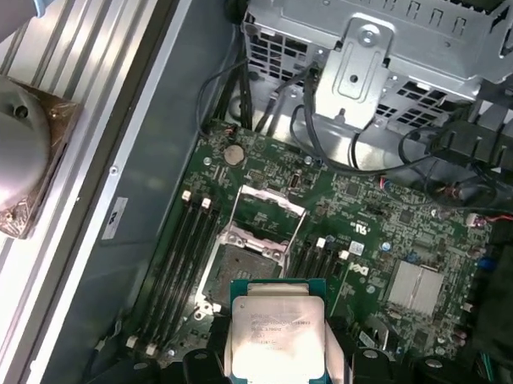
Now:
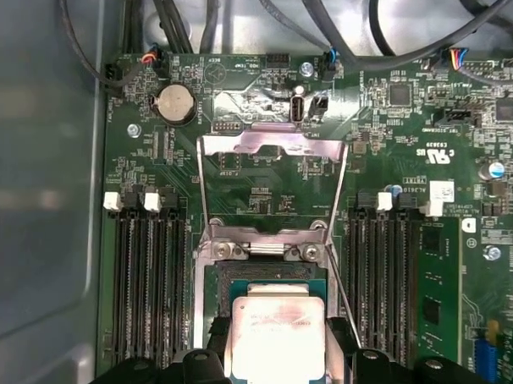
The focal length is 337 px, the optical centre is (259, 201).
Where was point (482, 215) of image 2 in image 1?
[372, 267]
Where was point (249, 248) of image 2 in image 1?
[246, 242]
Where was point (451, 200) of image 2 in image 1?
[359, 254]
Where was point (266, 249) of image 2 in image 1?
[254, 246]
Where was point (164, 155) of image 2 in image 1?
[218, 179]
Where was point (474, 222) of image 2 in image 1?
[367, 269]
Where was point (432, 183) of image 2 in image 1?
[352, 242]
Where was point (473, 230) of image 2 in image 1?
[365, 274]
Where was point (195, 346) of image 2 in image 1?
[200, 283]
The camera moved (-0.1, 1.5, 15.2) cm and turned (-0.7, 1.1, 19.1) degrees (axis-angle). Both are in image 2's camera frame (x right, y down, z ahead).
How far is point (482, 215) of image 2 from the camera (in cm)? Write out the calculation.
Match in image 1: (372, 267)
Lens distortion: small
With the camera's turn undone = (372, 267) rotated by (0.7, -1.1, -19.1) degrees = (379, 223)
Parallax in x = 379 − 482 = -103 px
Pixels from centre = 379 − 259 = 120 px
Depth = (focal length × move right − pixels from centre × move ahead) ÷ parallax = (337 × (-0.1) − 120 × 15.2) ÷ (-103) = (-33.7 − 1824) ÷ (-103) = -1857.7 ÷ (-103) = 18.0 cm
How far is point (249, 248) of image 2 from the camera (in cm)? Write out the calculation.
Match in image 1: (246, 242)
Lens distortion: small
With the camera's turn undone = (246, 242) rotated by (0.7, -1.1, -19.1) degrees = (253, 241)
Parallax in y = 241 − 248 = -7 px, too small to triangulate
Estimated depth ≈ 17.4 cm
